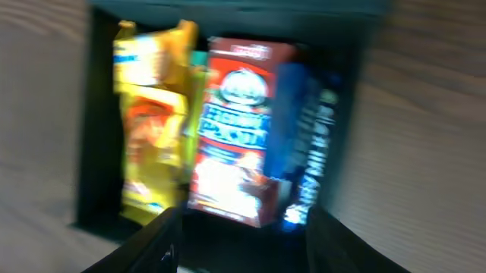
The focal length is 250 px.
| lateral correction for the Hello Panda box at (233,190) | 6 mm to the left |
